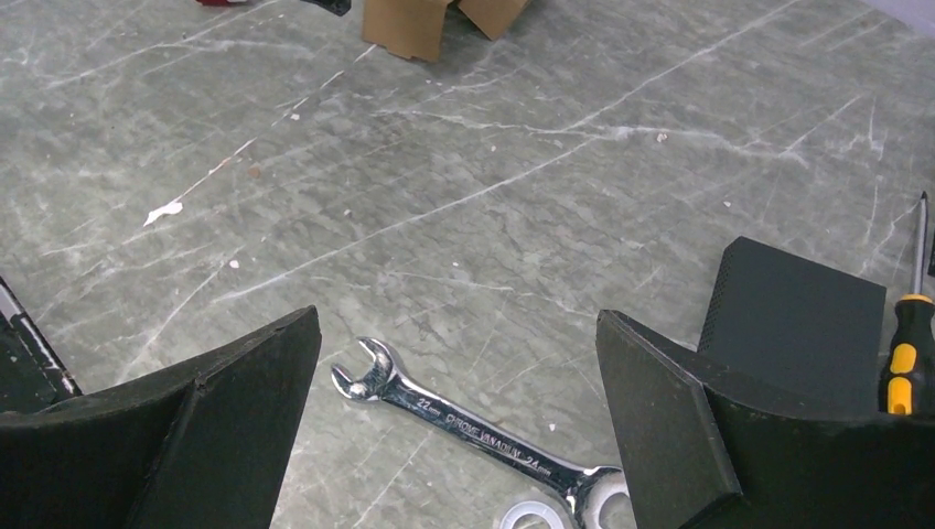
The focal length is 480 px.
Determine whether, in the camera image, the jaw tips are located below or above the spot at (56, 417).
Above

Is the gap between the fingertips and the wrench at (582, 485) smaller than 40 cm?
Yes

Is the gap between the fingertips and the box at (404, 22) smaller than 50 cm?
Yes

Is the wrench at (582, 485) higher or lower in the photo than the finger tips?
Lower

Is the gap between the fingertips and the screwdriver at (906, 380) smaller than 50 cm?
Yes

